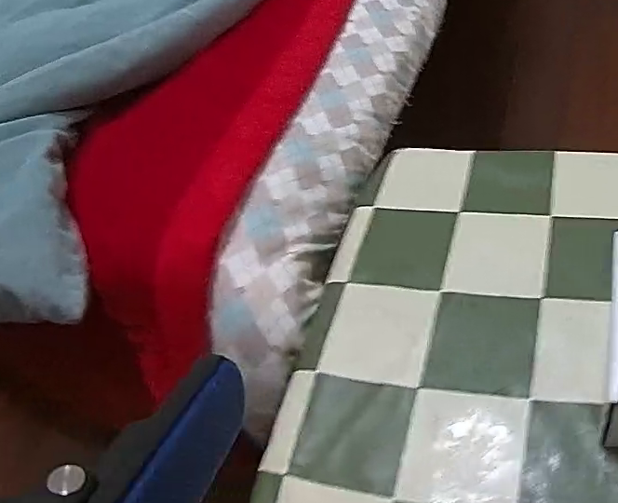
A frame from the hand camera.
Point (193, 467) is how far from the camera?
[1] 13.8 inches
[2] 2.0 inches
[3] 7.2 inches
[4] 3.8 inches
[4]
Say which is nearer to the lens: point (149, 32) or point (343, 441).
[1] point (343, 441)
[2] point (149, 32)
[1]
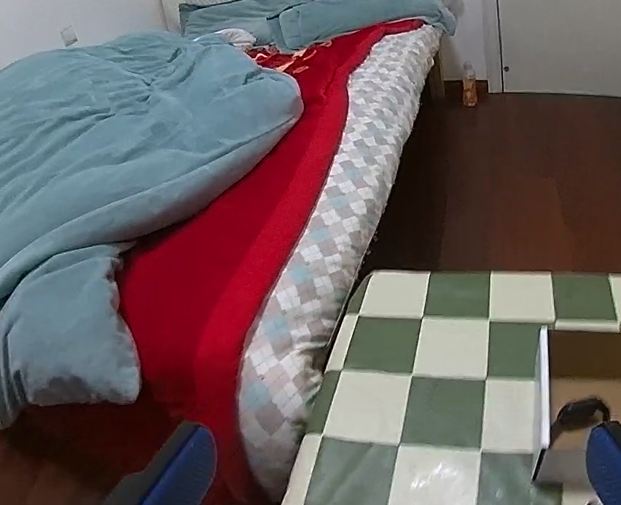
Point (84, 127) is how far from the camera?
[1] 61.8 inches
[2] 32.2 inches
[2]
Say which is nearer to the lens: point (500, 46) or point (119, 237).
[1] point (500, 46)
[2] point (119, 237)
[2]
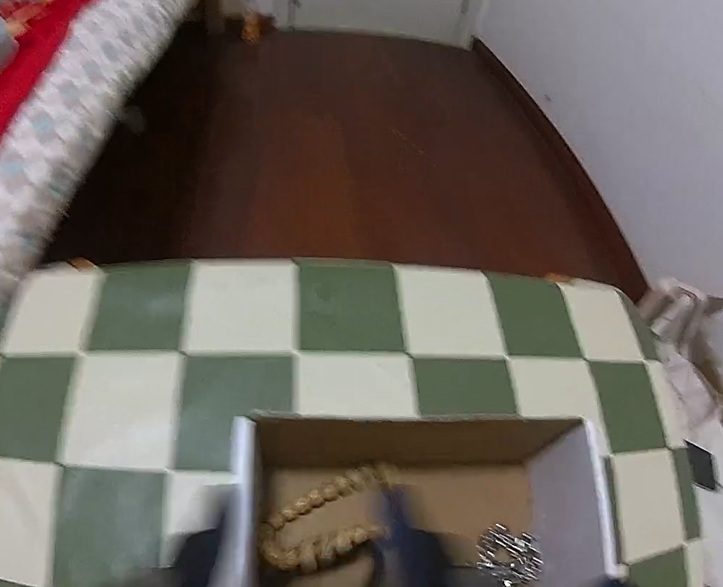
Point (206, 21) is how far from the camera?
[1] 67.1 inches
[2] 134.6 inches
[1]
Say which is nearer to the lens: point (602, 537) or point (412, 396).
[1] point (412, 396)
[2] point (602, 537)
[2]
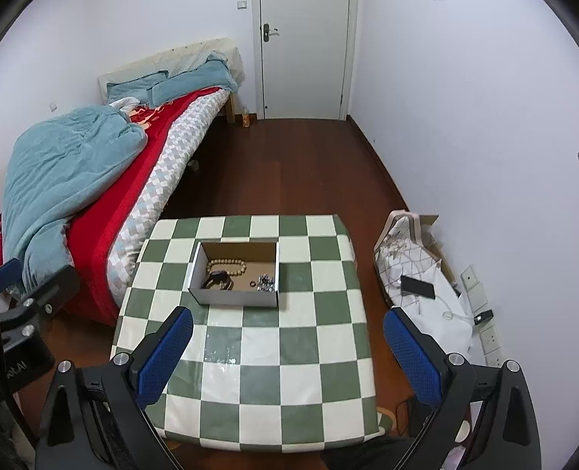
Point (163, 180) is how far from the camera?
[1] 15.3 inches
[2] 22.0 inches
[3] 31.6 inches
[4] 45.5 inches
[3]
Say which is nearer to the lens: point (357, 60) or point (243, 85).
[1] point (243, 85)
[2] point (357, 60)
[2]
